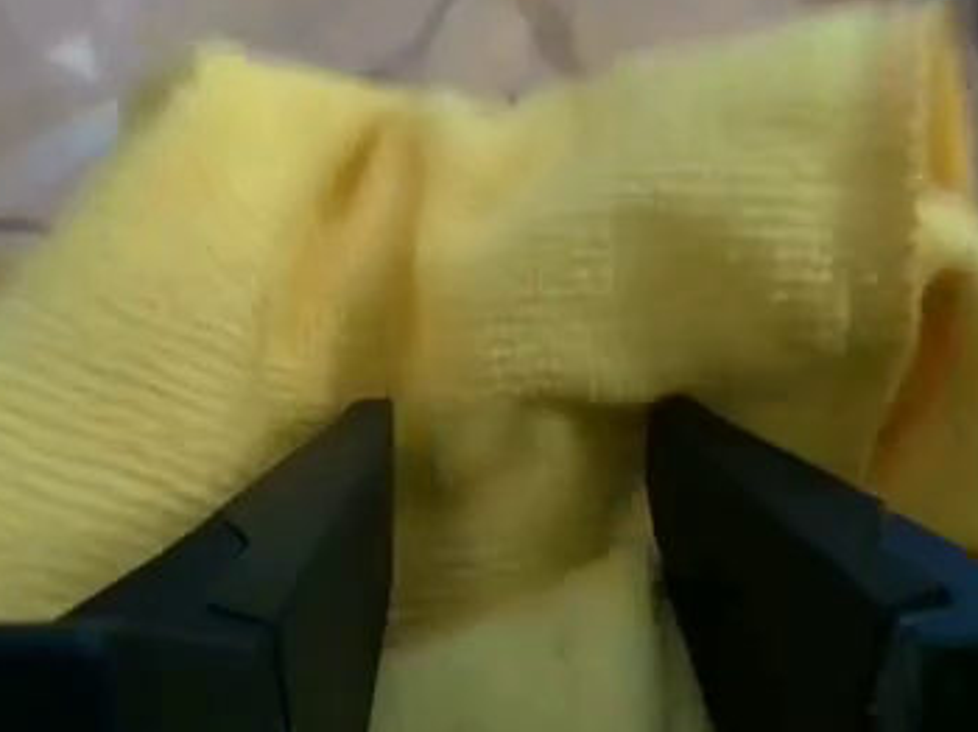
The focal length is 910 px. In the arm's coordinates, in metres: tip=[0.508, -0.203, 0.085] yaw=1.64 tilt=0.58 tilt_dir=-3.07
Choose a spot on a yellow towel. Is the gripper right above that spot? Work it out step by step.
Yellow towel: pixel (512, 434)
Where the gripper would land: (536, 437)
Offset right in the picture ≈ -0.004 m
Offset up in the picture ≈ 0.000 m
Picture right, in the arm's axes = (cos(yaw), sin(yaw)) = (cos(1.64), sin(1.64)) = (-0.069, 0.998)
Picture up, in the arm's axes = (-sin(yaw), cos(yaw)) = (-0.998, -0.069)
Move = offset right × picture right + offset up × picture up = -0.004 × (-0.069, 0.998) + 0.000 × (-0.998, -0.069) = (0.000, -0.004) m
New position = tip + move = (0.508, -0.203) + (0.000, -0.004) = (0.508, -0.207) m
Length of the move = √(0.000² + (-0.004)²) = 0.004 m
Lined up (within 0.02 m)? 0.004 < 0.02, so yes
